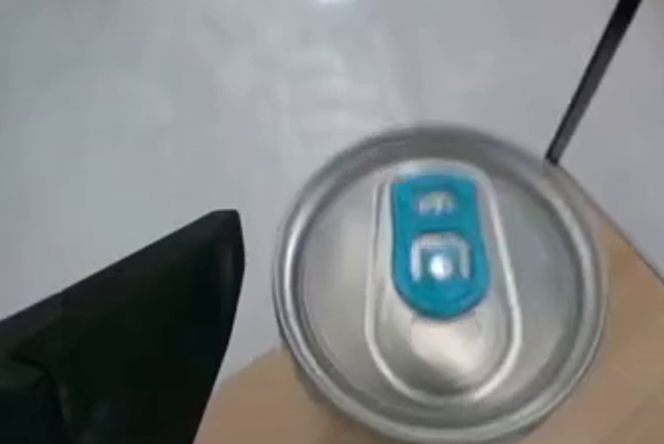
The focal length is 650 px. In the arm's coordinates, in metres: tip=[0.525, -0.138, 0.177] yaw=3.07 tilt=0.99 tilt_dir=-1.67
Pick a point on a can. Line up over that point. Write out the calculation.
Can: pixel (440, 275)
Where the gripper would land: (469, 251)
Offset right in the picture ~ -0.005 m
Offset up in the picture ~ -0.007 m
Picture right, in the arm's axes = (cos(yaw), sin(yaw)) = (cos(3.07), sin(3.07)) = (-0.997, 0.072)
Picture up, in the arm's axes = (-sin(yaw), cos(yaw)) = (-0.072, -0.997)
Move = offset right * picture right + offset up * picture up = -0.005 * (-0.997, 0.072) + (-0.007) * (-0.072, -0.997) = (0.005, 0.007) m
Target = tip + move = (0.525, -0.138) + (0.005, 0.007) = (0.530, -0.131) m
Distance to move = sqrt(0.005**2 + 0.007**2) = 0.009 m
Lined up before the move (within 0.02 m)? 0.009 < 0.02, so yes
